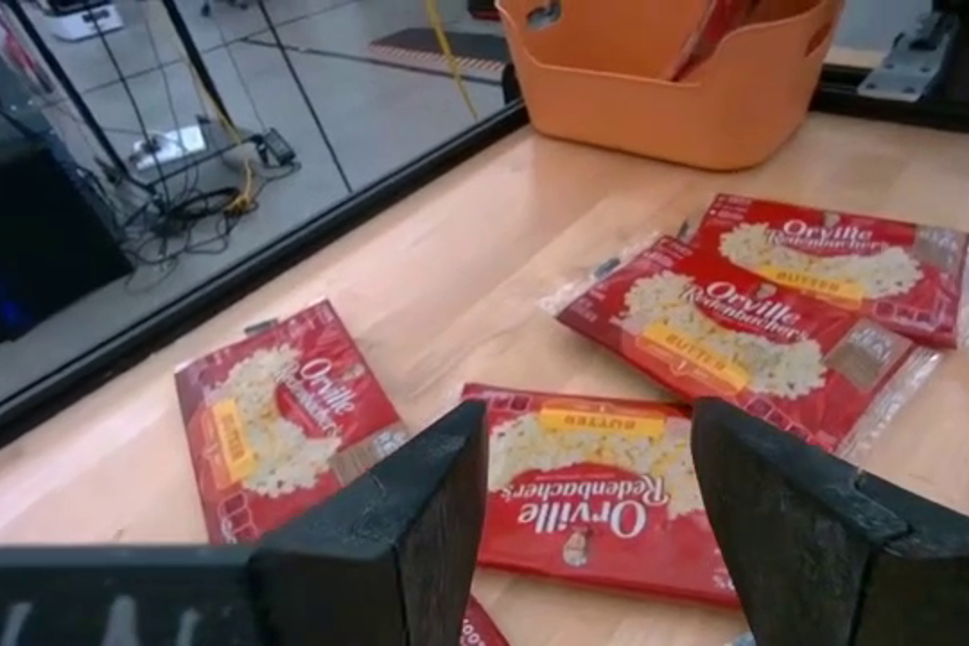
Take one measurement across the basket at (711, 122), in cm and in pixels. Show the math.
Real span ≈ 25.3 cm
Edges: (521, 85), (815, 85)
Apparent span = 815 - 521 = 294 px
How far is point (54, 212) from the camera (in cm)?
194.7
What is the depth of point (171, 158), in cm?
259.1
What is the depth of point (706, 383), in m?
0.290
